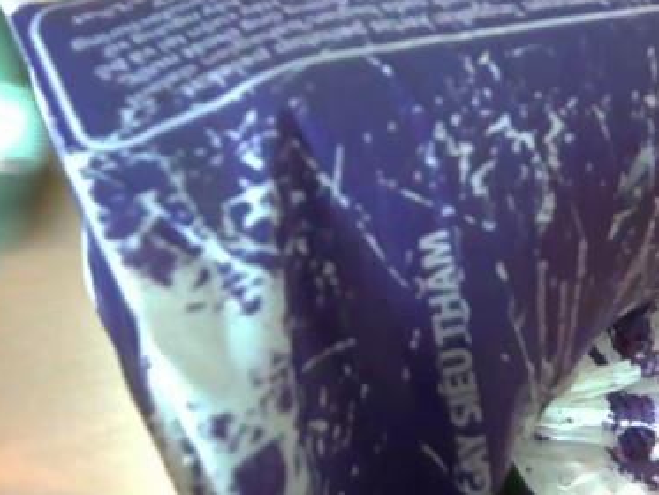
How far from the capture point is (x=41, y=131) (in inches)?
7.41

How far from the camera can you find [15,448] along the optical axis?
25.2cm

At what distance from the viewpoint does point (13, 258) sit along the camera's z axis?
0.221 m

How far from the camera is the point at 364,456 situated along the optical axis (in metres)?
0.062

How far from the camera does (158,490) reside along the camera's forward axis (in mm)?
245

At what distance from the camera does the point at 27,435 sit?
24.9 centimetres

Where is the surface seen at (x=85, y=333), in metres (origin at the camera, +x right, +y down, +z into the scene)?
(-0.091, 0.032, 0.225)

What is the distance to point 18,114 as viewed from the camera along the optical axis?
0.177 metres

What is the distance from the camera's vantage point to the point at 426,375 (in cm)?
6.2

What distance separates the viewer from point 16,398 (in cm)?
24.3
